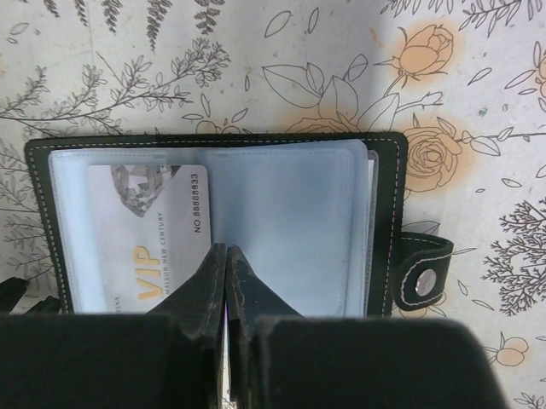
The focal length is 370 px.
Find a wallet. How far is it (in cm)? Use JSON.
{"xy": [292, 196], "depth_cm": 14.6}
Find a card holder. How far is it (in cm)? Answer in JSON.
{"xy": [409, 256], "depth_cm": 14.2}
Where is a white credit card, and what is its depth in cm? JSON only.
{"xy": [148, 199], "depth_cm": 15.5}
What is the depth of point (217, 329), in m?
0.067
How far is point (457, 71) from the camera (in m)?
0.135
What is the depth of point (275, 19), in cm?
14.0
